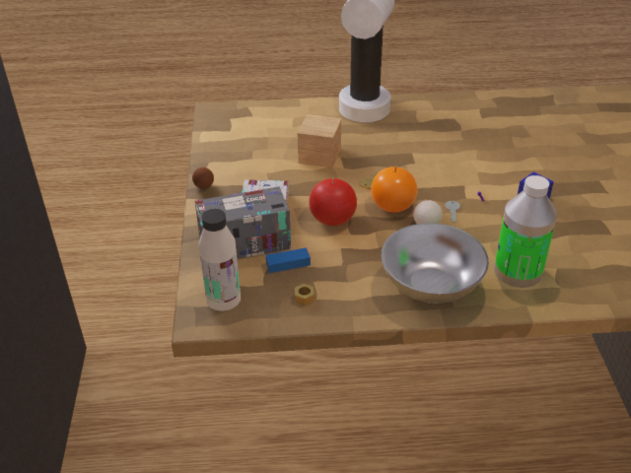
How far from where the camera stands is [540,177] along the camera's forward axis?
1.010m

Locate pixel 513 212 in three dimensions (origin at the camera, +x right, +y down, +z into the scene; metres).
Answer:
(0.260, -0.032, 1.020)

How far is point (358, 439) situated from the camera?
1686 millimetres

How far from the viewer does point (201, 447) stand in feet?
5.486

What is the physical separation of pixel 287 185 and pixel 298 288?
22.2 centimetres

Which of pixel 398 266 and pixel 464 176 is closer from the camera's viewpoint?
pixel 398 266

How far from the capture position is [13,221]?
55.80 inches

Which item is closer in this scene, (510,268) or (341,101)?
(510,268)

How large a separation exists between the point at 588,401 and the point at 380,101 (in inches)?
34.27

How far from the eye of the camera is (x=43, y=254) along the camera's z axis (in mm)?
1590

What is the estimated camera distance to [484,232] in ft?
3.838

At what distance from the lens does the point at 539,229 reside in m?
1.010

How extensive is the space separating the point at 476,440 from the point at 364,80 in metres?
0.823

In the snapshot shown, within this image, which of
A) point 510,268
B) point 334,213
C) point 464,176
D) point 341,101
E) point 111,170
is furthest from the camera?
point 111,170

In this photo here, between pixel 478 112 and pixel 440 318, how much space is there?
542 mm

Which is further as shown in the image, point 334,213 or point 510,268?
point 334,213

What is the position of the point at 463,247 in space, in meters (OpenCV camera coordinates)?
(0.209, 0.016, 1.094)

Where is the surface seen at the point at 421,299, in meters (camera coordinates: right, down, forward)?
(0.139, 0.082, 1.017)

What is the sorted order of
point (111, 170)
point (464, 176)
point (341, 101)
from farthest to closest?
point (111, 170), point (341, 101), point (464, 176)

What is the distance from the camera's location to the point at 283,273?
1.103 m

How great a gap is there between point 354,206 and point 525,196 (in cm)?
26.2

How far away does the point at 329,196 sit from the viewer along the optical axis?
1.140 metres

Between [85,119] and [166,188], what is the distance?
0.535 metres
